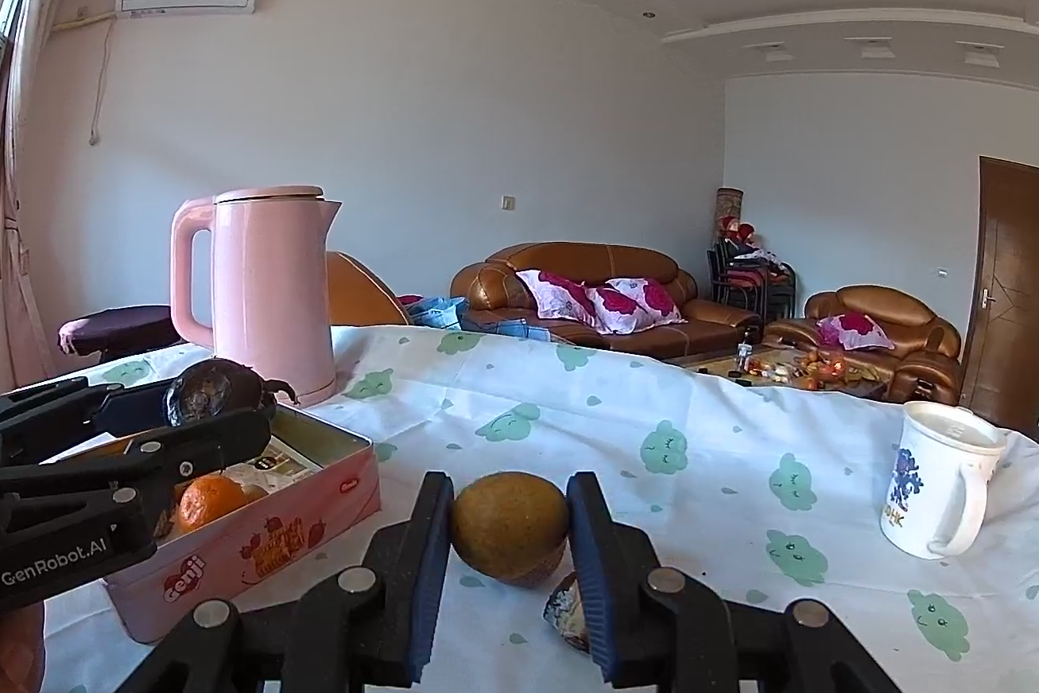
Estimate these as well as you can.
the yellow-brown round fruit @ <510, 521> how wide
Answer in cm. 2.7 cm
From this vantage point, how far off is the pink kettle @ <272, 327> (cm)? 45.3 cm
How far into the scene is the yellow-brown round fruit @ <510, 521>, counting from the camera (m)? 0.103 m
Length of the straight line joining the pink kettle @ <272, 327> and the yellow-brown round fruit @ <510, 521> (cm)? 42.9 cm
